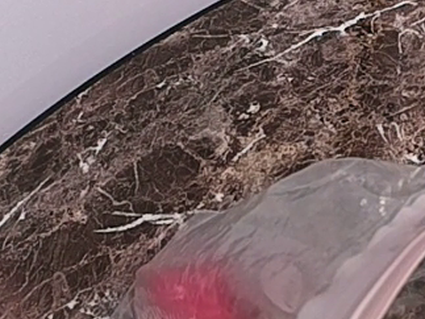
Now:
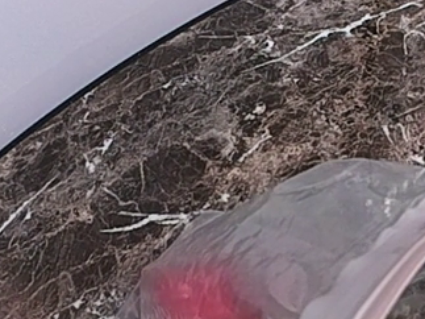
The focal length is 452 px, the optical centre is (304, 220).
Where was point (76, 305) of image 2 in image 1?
[71, 305]
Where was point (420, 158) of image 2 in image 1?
[415, 157]
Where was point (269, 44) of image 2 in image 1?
[263, 43]
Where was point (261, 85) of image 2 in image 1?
[255, 84]
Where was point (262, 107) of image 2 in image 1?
[256, 106]
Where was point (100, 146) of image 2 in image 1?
[94, 146]
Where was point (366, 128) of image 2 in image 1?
[360, 127]
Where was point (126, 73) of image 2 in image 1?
[120, 72]
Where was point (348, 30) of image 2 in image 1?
[342, 29]
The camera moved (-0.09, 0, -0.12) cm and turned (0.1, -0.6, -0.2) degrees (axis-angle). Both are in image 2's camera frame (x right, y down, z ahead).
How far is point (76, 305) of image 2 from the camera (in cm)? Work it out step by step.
Same point in image 1: (71, 305)
Lens distortion: too large to triangulate
Depth by eye: about 33.3 cm
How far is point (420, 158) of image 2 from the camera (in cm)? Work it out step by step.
Same point in image 1: (415, 157)
Lens distortion: small
With the camera's turn undone = (415, 157) rotated by (-0.1, 0.6, 0.2) degrees = (420, 158)
Shift in x = 420 - 420 = 0 px, too small to triangulate
Depth by eye: about 41.9 cm
